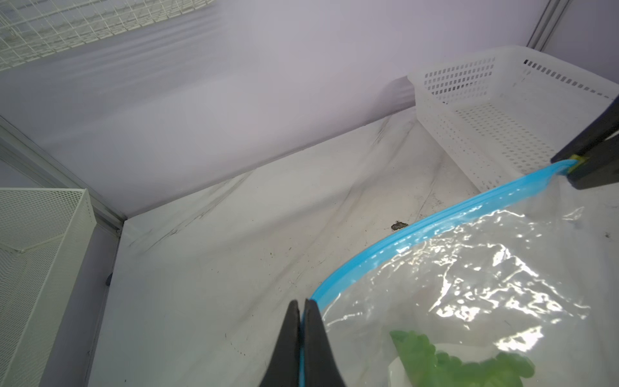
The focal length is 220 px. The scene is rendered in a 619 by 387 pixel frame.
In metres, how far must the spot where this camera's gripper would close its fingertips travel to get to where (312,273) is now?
0.271

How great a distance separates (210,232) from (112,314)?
0.194 metres

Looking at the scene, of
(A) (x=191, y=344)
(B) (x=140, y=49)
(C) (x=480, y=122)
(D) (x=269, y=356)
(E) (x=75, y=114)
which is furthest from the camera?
(C) (x=480, y=122)

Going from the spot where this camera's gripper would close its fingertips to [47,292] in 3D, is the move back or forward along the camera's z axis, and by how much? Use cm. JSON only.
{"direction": "forward", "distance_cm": 11.5}

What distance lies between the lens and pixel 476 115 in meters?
0.515

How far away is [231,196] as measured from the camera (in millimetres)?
489

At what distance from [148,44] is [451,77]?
24.18 inches

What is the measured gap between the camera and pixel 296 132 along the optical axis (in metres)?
0.544

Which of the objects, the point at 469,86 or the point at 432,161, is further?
the point at 469,86

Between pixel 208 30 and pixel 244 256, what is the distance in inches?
14.36

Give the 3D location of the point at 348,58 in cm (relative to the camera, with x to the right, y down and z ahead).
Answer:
(9.5, -26.5, 46.9)

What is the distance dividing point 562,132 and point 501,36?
31.6 centimetres

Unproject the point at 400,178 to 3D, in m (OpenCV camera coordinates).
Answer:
(0.197, -0.023, 0.444)

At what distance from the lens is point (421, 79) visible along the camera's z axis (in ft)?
1.630

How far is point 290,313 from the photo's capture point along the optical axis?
0.084 metres

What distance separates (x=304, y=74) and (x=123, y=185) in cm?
46.0

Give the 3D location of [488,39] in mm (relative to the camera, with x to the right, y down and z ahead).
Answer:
(480, -365, 563)

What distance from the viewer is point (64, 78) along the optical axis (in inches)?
13.46

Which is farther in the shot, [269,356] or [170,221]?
[170,221]

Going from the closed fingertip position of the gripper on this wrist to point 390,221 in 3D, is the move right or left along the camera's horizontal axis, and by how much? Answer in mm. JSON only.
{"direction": "right", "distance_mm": 156}

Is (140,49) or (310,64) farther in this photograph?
(310,64)

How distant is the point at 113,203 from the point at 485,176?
0.751 meters

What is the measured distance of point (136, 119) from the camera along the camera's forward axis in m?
0.413

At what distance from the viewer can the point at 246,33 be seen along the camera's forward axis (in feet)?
1.246

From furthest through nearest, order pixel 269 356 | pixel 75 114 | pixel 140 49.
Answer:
1. pixel 75 114
2. pixel 140 49
3. pixel 269 356

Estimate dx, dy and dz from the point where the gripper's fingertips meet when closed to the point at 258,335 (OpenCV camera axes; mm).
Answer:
(-64, 144, 219)

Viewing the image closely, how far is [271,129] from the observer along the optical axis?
1.696 feet
